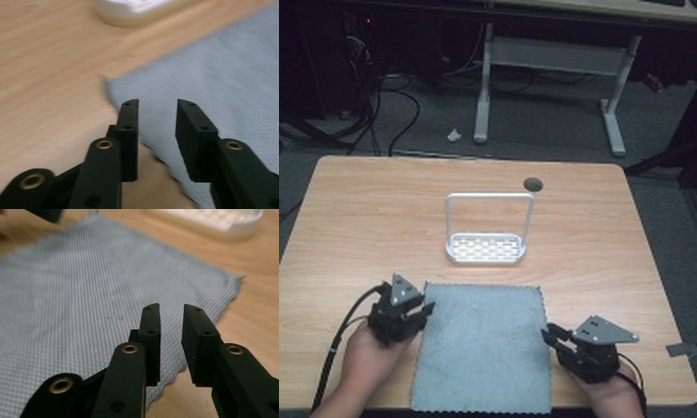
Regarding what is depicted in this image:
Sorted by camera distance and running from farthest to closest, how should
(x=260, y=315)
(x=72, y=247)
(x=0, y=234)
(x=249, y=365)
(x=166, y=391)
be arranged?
(x=0, y=234)
(x=72, y=247)
(x=260, y=315)
(x=166, y=391)
(x=249, y=365)

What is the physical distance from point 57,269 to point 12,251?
0.277 ft

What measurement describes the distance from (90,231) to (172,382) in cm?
21.9

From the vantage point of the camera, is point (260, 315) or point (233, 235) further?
point (233, 235)

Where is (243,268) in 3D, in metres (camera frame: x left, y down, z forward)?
(-0.108, -0.047, 0.188)

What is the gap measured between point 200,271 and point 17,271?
200 millimetres

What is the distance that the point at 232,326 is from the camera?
148mm

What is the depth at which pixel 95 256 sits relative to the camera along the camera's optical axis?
22.1 cm

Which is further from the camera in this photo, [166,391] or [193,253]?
[193,253]

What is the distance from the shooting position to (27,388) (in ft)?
0.462

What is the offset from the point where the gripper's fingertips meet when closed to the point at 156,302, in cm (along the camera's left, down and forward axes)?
(0.3, -1.6, 6.0)

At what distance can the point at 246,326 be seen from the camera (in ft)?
0.480

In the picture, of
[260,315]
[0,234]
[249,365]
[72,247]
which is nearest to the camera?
[249,365]

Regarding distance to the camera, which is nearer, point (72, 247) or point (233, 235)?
point (233, 235)

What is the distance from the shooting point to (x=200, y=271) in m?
0.190

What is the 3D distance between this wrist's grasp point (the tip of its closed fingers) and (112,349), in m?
0.060

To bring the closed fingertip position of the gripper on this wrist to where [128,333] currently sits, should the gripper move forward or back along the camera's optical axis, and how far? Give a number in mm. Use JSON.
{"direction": "forward", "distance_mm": 45}

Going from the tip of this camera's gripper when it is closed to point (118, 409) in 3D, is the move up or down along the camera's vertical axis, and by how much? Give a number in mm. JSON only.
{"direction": "down", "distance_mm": 18}

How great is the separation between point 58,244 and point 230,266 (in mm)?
206

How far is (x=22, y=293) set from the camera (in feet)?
0.656

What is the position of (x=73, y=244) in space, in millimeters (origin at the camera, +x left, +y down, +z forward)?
(80, -85, 240)

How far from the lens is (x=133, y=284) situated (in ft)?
0.617

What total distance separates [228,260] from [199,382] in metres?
0.164

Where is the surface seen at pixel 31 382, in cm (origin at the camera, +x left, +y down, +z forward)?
(7.7, 5.0, 14.4)

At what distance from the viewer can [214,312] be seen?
0.157 metres

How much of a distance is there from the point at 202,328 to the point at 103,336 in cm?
9.9

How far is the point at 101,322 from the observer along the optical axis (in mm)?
166
